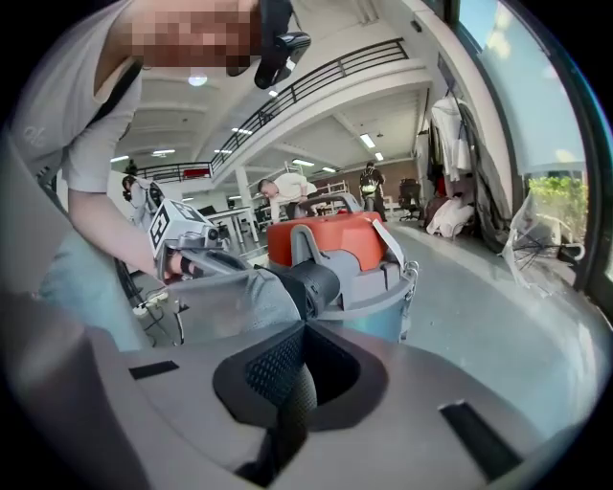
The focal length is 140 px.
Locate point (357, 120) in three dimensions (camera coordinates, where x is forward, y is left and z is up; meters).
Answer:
(3.368, -1.531, 3.806)

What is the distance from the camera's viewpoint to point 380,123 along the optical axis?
3.513m

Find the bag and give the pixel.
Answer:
(231, 302)

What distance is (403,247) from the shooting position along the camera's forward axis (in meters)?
1.249

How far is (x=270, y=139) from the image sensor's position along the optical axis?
11.996 feet

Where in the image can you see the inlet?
[315,281]

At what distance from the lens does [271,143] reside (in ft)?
12.376

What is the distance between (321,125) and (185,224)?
4.972m

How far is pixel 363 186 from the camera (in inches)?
144.27

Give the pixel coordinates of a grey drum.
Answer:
(369,288)

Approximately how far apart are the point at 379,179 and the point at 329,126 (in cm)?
226.7

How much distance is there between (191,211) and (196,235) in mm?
54

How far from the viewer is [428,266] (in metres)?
0.823

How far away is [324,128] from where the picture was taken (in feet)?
12.266

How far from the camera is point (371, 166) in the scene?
3.576 meters

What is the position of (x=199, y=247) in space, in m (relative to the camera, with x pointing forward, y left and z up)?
(0.190, 0.162, -0.001)
